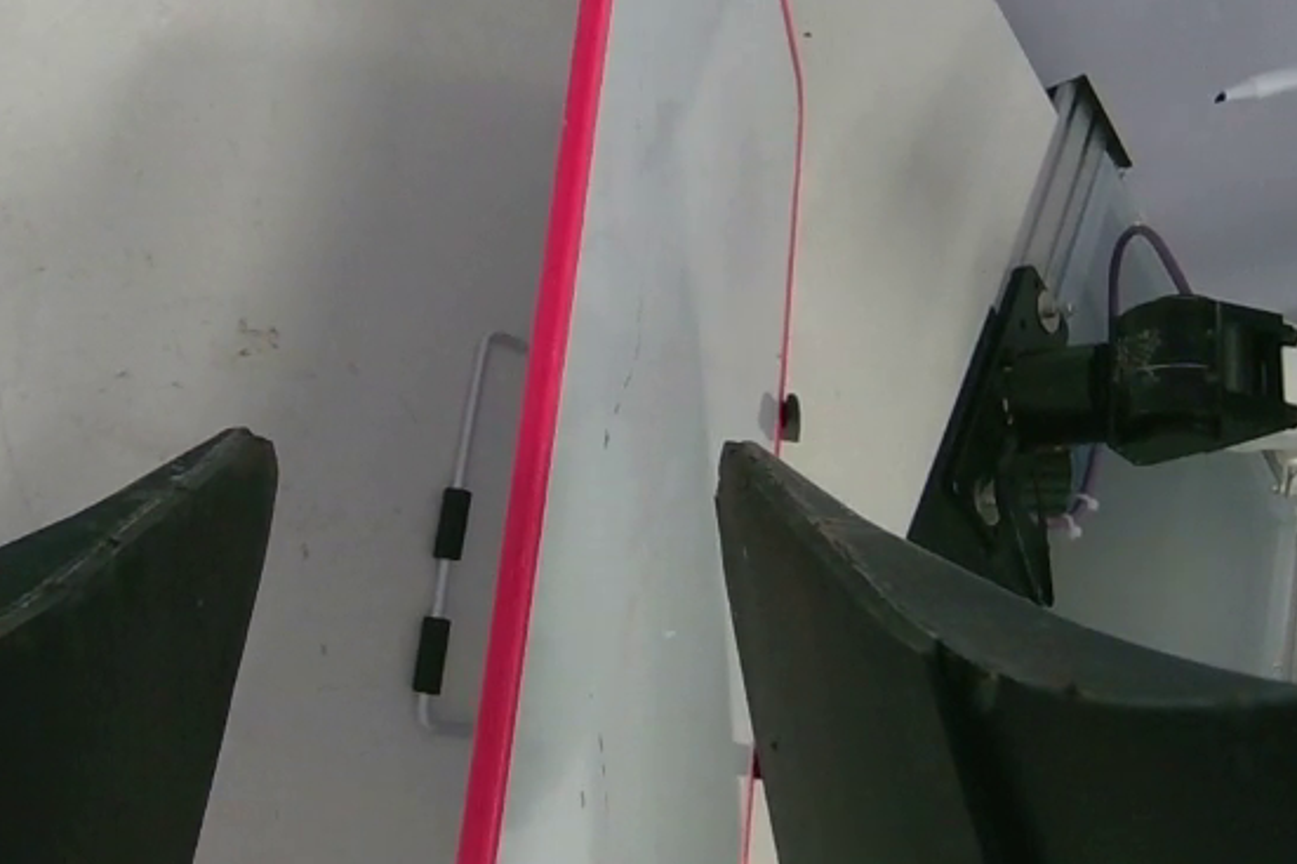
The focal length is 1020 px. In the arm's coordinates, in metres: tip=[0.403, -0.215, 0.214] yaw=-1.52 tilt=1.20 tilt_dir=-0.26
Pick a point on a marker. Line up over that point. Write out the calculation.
Marker: at (1281, 81)
Going straight down, the gripper lands at: (91, 503)
Gap right in the image ≈ 0.341 m
Gap up in the image ≈ 0.158 m
Image right, in the arm's axes = (cos(yaw), sin(yaw)) = (cos(-1.52), sin(-1.52)) = (0.051, -0.999)
Image up, in the arm's axes = (-sin(yaw), cos(yaw)) = (0.999, 0.051)
Move = gap right × image right + gap up × image up = 0.341 × (0.051, -0.999) + 0.158 × (0.999, 0.051) = (0.175, -0.333) m
Goal = tip + move = (0.403, -0.215) + (0.175, -0.333) = (0.578, -0.548) m
Distance to move = √(0.175² + (-0.333)²) = 0.376 m
Lined up before the move (within 0.02 m)? 0.376 ≥ 0.02, so no
